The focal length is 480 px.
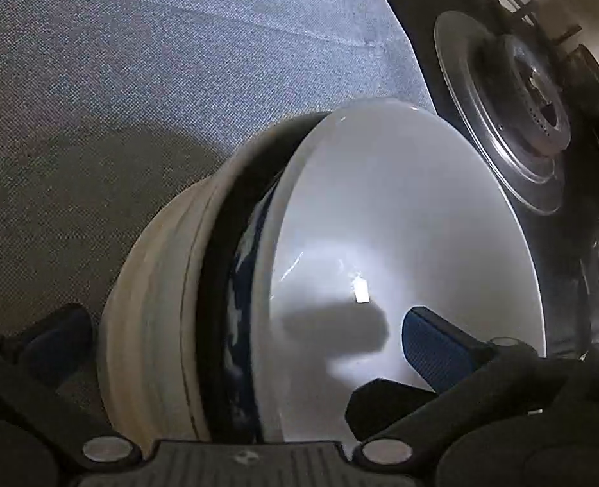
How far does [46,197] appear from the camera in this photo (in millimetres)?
148

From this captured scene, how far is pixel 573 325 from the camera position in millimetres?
361

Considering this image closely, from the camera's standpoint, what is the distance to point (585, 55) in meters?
0.569

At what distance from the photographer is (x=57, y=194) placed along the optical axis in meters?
0.150

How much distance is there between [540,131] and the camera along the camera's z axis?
344 mm

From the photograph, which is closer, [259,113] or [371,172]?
[371,172]

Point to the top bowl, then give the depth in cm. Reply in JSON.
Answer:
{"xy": [393, 229], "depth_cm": 16.4}

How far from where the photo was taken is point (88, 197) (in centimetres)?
15.8

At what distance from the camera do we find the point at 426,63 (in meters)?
0.331

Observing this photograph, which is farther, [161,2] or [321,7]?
[321,7]

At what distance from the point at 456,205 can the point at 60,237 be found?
0.136m

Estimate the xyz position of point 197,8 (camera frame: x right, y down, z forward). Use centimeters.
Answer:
(-5.0, -11.6, 21.1)

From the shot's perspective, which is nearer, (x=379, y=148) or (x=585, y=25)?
(x=379, y=148)

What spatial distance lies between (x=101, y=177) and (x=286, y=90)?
11.0cm

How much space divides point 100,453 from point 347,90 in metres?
0.239

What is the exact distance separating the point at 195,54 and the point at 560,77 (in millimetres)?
555

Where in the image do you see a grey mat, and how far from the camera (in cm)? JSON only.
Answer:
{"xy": [8, 56], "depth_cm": 14.8}

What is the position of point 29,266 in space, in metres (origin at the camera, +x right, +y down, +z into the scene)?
(-0.089, 0.010, 0.139)

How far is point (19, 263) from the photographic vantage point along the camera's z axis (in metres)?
0.137

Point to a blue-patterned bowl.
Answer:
(245,280)

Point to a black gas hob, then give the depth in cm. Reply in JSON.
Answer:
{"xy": [508, 113], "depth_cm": 34.9}
